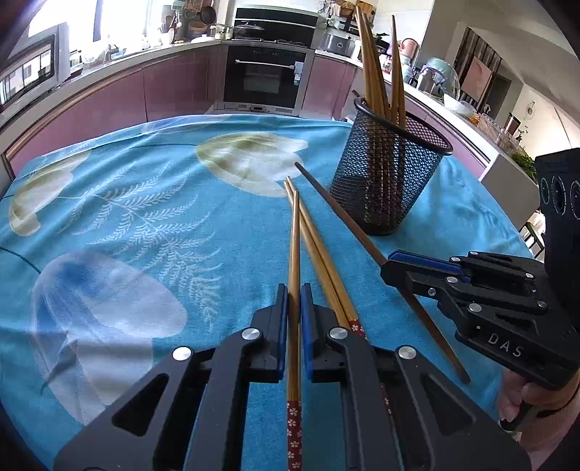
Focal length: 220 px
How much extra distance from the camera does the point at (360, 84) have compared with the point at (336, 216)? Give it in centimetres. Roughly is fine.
133

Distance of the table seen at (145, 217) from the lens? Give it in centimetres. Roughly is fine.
15

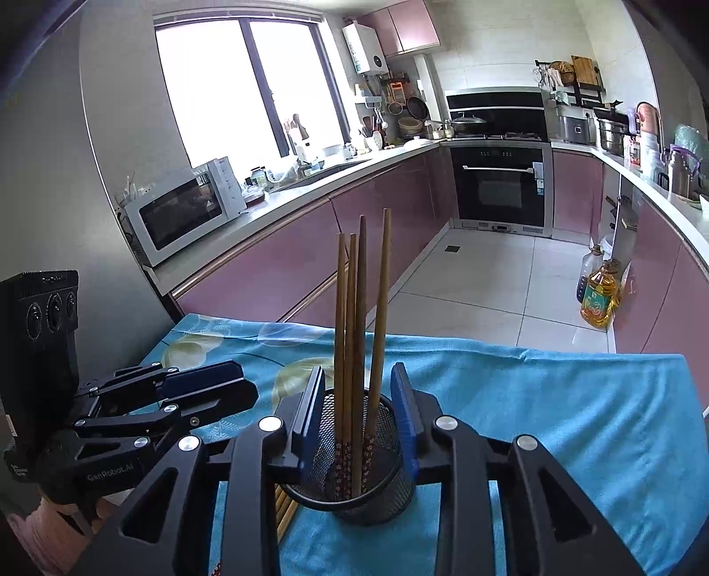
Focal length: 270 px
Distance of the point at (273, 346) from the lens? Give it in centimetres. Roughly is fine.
39

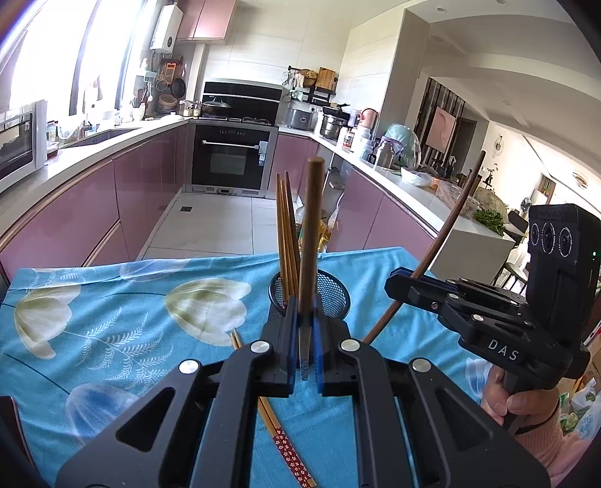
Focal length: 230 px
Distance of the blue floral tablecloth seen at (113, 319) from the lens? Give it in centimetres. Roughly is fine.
23

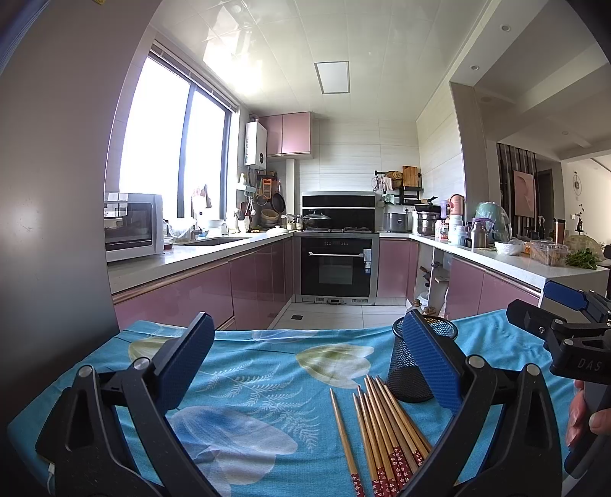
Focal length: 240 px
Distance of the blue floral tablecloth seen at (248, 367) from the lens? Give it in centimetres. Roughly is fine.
33

